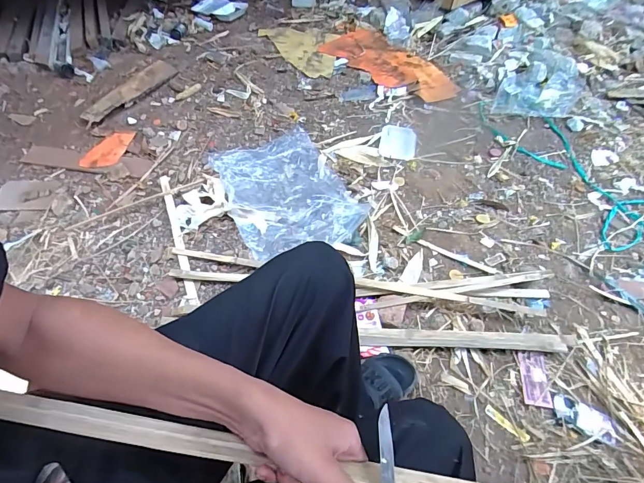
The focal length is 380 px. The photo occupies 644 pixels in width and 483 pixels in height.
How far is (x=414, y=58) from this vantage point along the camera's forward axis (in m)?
1.58

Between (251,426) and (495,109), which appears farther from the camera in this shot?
(495,109)

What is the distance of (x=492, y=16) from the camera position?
65.00 inches

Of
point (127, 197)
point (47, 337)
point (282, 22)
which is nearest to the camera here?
point (47, 337)

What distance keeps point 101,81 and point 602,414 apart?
2047mm

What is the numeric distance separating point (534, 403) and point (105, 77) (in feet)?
6.36

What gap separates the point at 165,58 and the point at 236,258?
3.826 ft

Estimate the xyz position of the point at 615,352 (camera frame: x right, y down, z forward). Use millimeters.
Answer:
(682, 258, 875)

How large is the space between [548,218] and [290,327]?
3.189 ft

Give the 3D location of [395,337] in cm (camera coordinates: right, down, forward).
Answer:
(17.5, 22.8, 89.5)

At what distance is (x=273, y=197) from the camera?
3.973 ft

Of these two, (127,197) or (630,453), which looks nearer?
(630,453)

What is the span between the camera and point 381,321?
917 mm

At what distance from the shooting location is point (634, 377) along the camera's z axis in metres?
0.84

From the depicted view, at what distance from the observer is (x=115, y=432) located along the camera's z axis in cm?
31.3

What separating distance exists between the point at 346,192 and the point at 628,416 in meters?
0.87

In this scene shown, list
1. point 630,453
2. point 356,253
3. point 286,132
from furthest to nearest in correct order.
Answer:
1. point 286,132
2. point 356,253
3. point 630,453

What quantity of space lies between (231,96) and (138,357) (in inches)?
55.61

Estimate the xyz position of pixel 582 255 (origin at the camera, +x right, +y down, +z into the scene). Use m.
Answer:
(0.712, 0.039, 1.030)

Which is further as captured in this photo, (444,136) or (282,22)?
(282,22)

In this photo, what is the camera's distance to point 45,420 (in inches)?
12.10

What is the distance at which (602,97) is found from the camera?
139.5 cm

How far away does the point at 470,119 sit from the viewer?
1393mm
